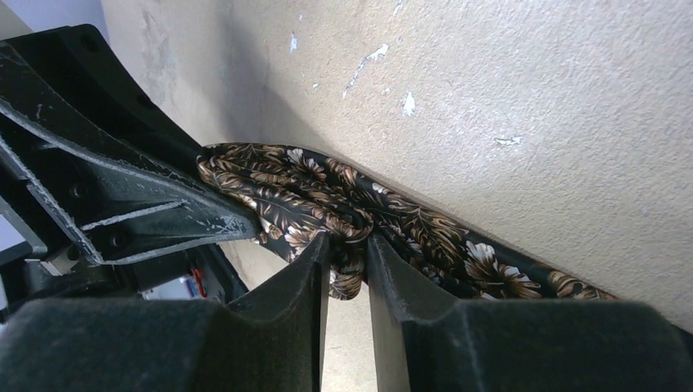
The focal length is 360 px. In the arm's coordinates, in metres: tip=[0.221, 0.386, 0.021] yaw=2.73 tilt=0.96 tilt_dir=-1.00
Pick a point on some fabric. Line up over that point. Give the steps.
Fabric: at (309, 195)
Going straight down, the gripper lands at: (369, 229)
Error right in the image ≈ -0.016 m
Error up in the image ≈ 0.016 m
Image right, in the arm's axes = (cos(yaw), sin(yaw)) = (cos(2.73), sin(2.73)) = (-0.916, 0.400)
Image up, in the arm's axes = (-sin(yaw), cos(yaw)) = (-0.400, -0.916)
Move = error right × image right + error up × image up = -0.016 × (-0.916, 0.400) + 0.016 × (-0.400, -0.916) = (0.008, -0.021) m
Goal = tip + move = (0.221, 0.386) + (0.008, -0.021) = (0.229, 0.365) m
Distance to move = √(0.008² + (-0.021)²) = 0.022 m
Lined up before moving (within 0.02 m)? 0.022 ≥ 0.02, so no
